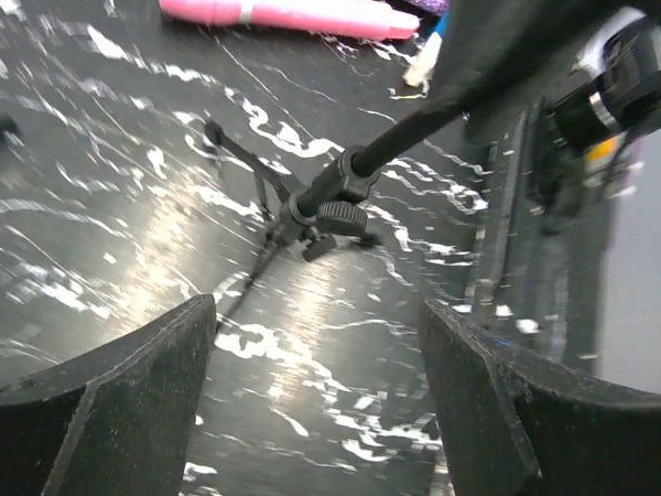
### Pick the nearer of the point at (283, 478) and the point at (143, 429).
The point at (143, 429)

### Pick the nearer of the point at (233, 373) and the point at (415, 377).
The point at (233, 373)

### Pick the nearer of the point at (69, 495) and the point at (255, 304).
The point at (69, 495)

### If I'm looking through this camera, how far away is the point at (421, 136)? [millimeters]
142 mm

